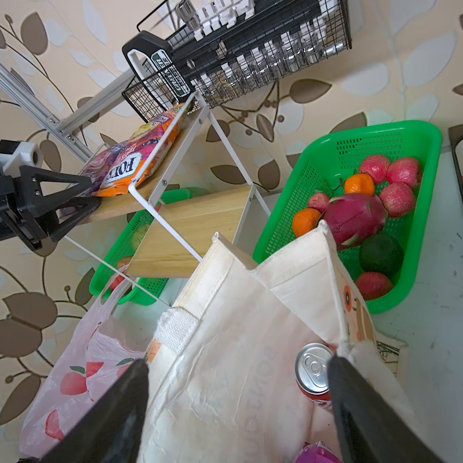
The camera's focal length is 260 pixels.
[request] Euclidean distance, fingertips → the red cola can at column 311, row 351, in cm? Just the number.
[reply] 27.2
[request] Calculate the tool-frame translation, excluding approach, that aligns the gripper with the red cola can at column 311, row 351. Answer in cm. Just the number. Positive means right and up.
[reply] [9.4, -19.5]
